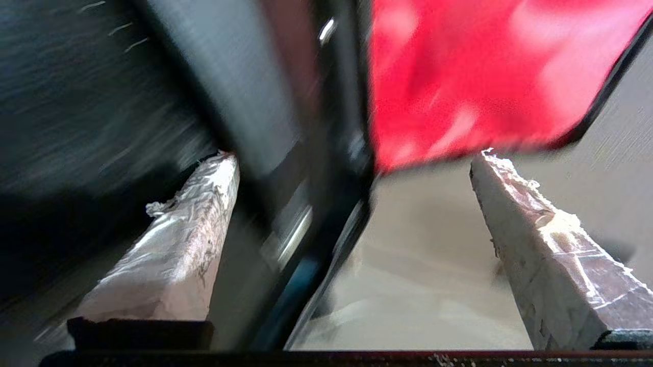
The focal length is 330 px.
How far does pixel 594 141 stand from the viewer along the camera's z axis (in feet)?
0.951

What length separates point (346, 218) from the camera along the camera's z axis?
0.870 feet

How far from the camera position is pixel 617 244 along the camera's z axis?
1.199 feet

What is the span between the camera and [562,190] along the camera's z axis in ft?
1.143
